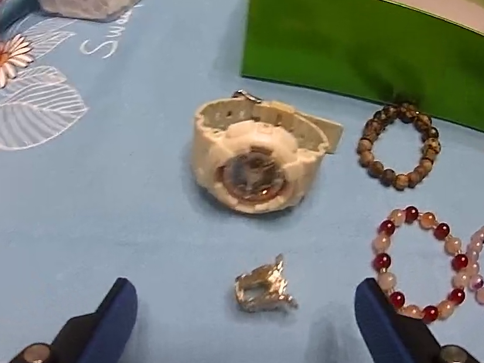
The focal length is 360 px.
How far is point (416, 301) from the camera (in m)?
0.147
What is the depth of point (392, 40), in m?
0.190
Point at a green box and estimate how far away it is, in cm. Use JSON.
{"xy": [347, 13], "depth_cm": 18.2}
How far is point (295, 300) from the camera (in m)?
0.143
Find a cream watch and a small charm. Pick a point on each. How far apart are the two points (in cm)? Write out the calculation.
Cream watch: at (259, 153), depth ≈ 14.1 cm
Small charm: at (262, 288), depth ≈ 14.0 cm
Offset in the image plane ≈ 5.4 cm
Depth offset = 14.1 - 14.0 = 0.1 cm
Straight-line distance = √(offset in the image plane² + depth offset²) = √(5.4² + 0.1²) = 5.4 cm
